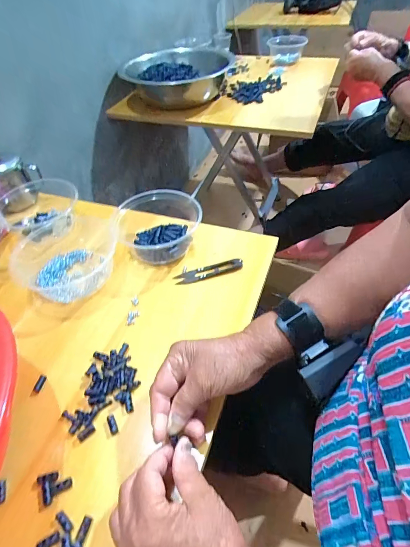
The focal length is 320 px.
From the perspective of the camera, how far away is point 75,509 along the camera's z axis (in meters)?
0.29

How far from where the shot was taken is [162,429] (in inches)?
11.34

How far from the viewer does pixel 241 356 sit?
0.30 meters

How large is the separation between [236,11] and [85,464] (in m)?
2.06

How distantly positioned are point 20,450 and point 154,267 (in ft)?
0.89

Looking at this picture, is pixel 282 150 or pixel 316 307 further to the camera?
pixel 282 150

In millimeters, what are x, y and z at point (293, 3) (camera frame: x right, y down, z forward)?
(440, -1347, 1582)

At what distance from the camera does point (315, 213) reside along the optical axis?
0.99m

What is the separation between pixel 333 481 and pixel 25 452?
1.014 ft

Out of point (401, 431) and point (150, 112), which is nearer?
point (401, 431)

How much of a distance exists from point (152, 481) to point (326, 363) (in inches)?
7.30

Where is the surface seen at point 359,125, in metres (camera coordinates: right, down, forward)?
(0.509, -0.488, 1.045)

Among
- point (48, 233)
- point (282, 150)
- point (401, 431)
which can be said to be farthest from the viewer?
point (282, 150)

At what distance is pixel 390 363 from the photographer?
0.20 m

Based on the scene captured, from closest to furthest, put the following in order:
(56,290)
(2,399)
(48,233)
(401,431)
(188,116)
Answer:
(401,431), (2,399), (56,290), (48,233), (188,116)

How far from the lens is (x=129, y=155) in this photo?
4.632 feet

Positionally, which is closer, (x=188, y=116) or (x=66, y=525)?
(x=66, y=525)

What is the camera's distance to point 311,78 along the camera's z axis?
1.00 m

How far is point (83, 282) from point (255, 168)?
112.3cm

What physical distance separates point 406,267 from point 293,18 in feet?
5.64

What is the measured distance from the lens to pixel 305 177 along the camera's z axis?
1.50m

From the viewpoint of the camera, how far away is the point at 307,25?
56.44 inches

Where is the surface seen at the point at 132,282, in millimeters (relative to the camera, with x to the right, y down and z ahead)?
(-105, 13, 457)
